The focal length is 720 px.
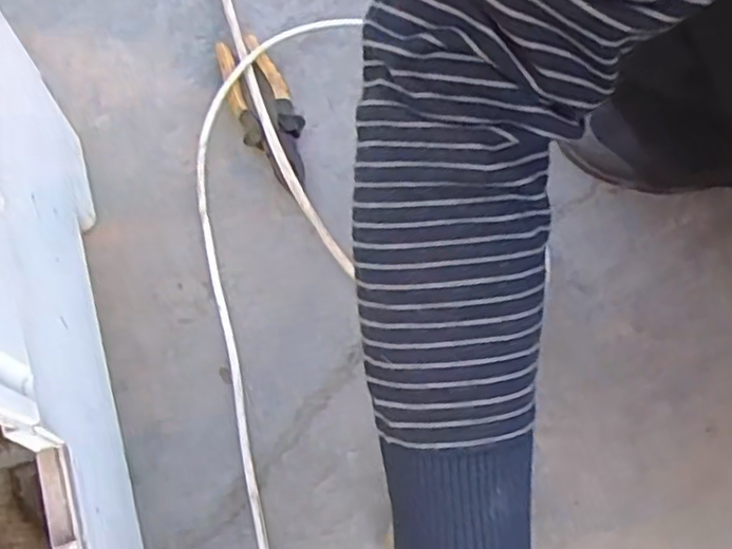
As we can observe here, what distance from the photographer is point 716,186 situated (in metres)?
0.62

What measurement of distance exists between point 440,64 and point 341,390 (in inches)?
14.12

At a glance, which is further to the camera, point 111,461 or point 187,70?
point 187,70

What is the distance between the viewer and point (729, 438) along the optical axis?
0.55m

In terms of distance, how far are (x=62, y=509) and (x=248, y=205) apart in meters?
0.34

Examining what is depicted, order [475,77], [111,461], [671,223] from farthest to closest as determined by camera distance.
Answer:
[671,223] → [111,461] → [475,77]

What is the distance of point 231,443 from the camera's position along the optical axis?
55.8 cm

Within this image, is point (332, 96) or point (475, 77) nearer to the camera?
point (475, 77)

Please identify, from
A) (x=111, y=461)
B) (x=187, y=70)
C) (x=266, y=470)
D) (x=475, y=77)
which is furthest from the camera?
(x=187, y=70)

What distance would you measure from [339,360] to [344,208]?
0.14m

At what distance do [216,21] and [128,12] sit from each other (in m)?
0.09

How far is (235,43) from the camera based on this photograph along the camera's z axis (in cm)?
70.3

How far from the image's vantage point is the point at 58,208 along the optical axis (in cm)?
50.9

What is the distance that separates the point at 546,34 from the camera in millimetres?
242

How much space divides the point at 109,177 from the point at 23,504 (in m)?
0.28

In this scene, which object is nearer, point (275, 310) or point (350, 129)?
point (275, 310)

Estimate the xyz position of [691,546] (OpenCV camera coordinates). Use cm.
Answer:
(24.1, 20.2, 52.5)

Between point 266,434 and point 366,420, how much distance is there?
0.255 ft

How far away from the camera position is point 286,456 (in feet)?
1.82

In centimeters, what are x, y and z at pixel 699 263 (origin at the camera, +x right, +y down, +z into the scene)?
(28.7, -1.0, 60.9)

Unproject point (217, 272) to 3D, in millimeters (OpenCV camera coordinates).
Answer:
(-126, -1, 615)

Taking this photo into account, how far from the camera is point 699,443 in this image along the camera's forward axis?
1.815ft

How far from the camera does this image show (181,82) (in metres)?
0.68
